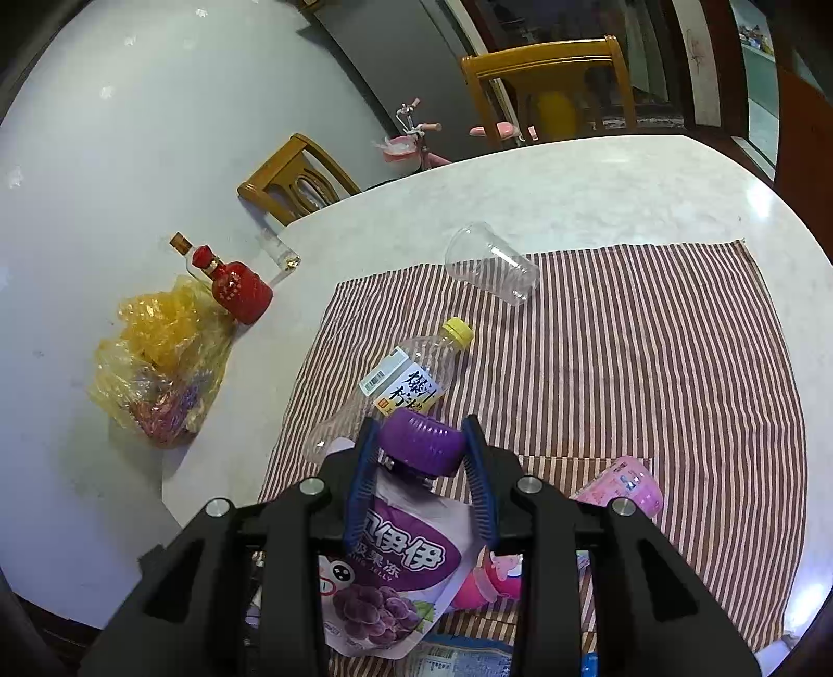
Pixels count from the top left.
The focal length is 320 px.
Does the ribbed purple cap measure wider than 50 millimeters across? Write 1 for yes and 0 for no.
0
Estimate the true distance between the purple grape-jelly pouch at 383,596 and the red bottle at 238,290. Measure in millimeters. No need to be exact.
About 623 millimeters.
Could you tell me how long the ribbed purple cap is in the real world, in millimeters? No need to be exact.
About 33 millimeters.
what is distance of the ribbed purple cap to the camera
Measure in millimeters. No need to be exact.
About 111 millimeters.
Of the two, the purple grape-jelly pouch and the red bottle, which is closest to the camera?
The purple grape-jelly pouch.
